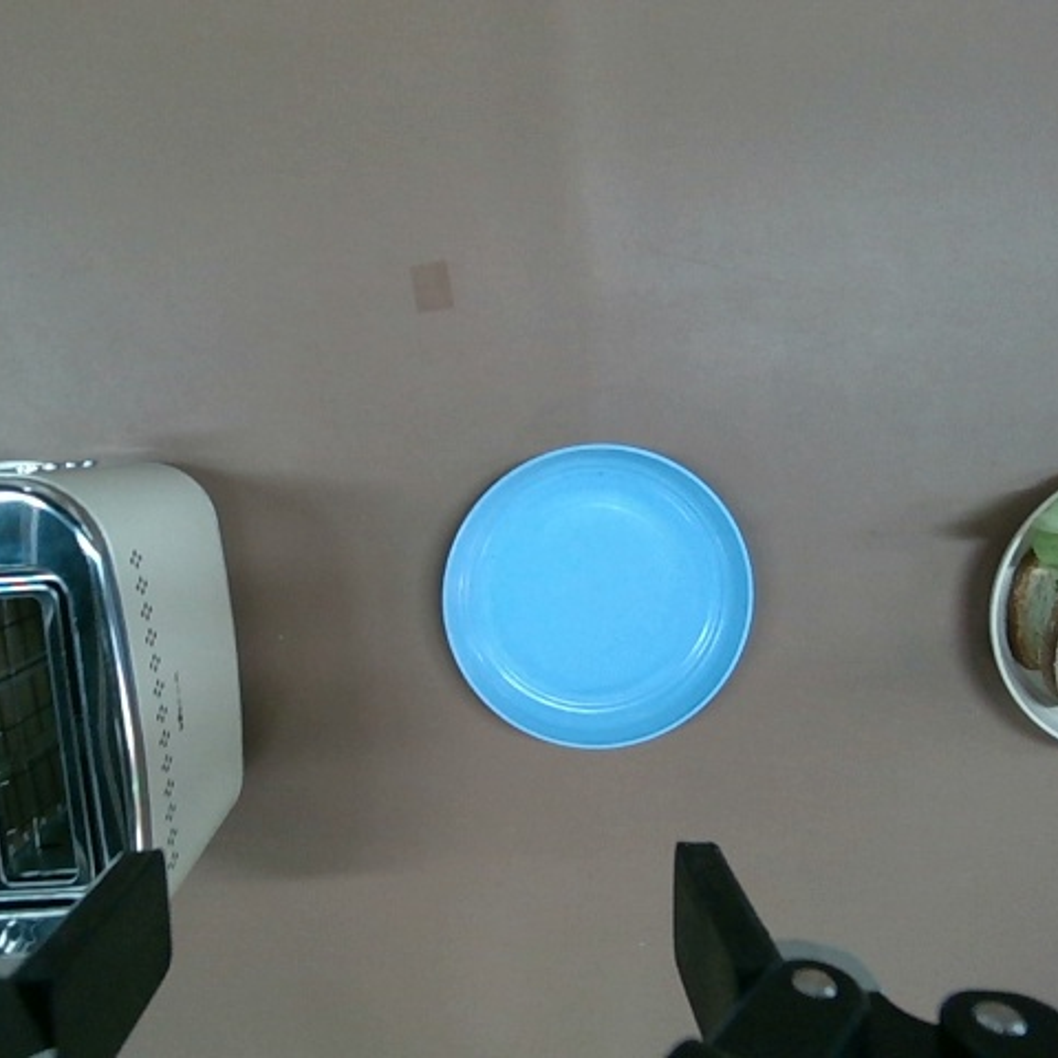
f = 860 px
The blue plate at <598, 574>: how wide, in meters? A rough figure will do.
0.20

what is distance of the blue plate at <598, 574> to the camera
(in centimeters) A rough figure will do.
56

